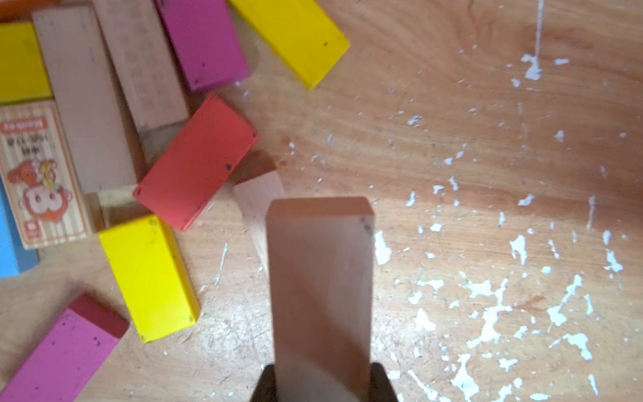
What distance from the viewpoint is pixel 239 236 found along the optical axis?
178 mm

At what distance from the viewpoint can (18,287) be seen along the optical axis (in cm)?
16.4

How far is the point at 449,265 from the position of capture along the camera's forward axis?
202 millimetres

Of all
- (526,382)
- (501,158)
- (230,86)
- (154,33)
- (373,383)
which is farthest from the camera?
(526,382)

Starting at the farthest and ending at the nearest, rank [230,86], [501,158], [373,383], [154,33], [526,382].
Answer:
1. [526,382]
2. [501,158]
3. [230,86]
4. [154,33]
5. [373,383]

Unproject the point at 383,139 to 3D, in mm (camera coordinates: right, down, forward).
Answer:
(36, -33, 184)

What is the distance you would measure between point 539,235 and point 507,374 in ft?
0.309

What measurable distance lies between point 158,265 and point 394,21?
17.4 centimetres

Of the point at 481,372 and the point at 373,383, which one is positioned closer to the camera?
the point at 373,383

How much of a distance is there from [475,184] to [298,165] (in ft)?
0.364

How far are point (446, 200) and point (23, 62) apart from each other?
0.221 metres

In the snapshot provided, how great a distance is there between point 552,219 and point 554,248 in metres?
0.020

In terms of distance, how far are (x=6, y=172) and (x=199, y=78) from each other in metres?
0.093

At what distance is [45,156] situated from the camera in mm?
146

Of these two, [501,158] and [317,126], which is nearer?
[317,126]

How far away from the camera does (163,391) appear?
182 mm

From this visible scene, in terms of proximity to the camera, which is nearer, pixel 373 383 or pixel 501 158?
pixel 373 383

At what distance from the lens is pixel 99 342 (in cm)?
16.0

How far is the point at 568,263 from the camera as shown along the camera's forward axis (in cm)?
21.8

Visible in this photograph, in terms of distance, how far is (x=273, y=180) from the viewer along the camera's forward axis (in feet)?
0.537

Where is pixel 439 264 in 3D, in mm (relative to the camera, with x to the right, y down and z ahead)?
(75, 38, 201)

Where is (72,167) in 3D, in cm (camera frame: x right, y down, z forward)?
(-11.5, -1.5, 14.8)

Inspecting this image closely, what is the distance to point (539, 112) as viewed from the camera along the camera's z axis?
0.198m
